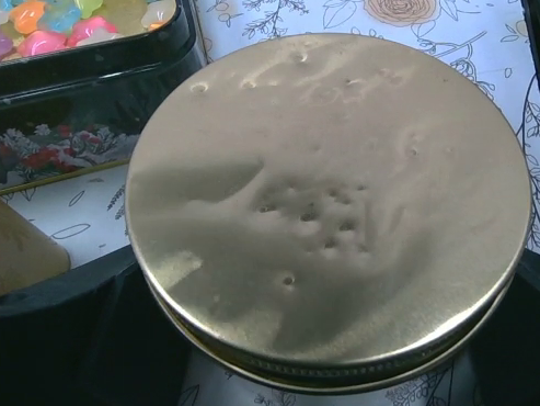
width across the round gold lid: 7.7 cm
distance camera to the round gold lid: 8.3 cm
